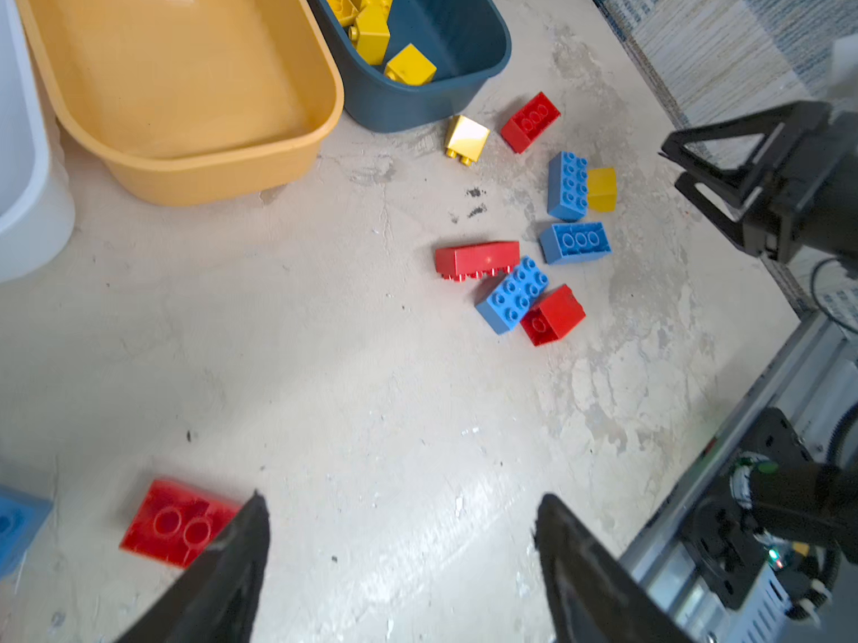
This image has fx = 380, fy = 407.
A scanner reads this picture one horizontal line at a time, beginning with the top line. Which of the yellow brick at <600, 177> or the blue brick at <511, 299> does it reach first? the yellow brick
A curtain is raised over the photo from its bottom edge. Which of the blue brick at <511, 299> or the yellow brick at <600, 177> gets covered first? the blue brick
